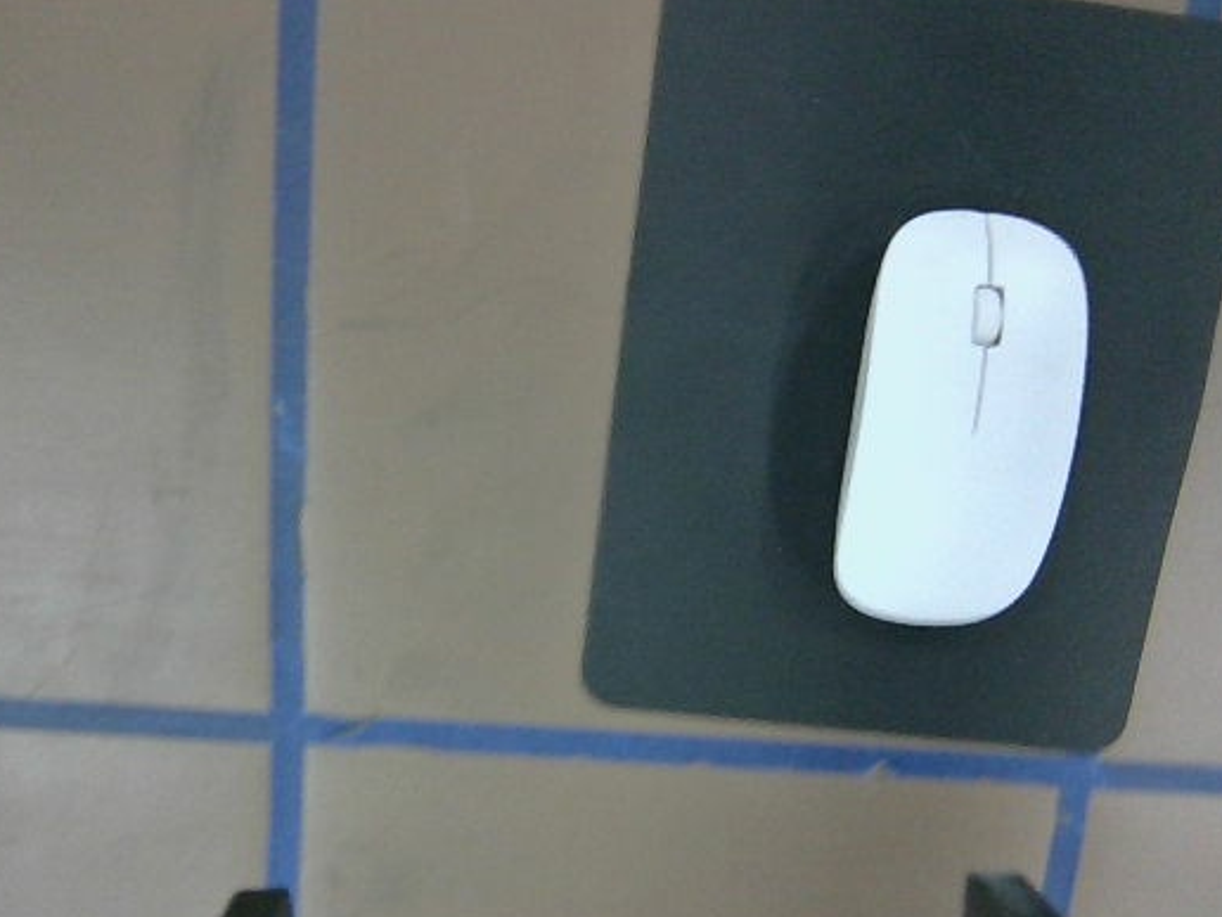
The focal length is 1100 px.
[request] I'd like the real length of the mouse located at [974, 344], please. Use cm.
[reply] At full length, the mouse located at [974, 344] measures close to 11.1 centimetres.
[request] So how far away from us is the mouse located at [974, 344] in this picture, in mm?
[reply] The mouse located at [974, 344] is at a depth of 286 millimetres.
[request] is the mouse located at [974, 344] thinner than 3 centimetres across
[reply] No.
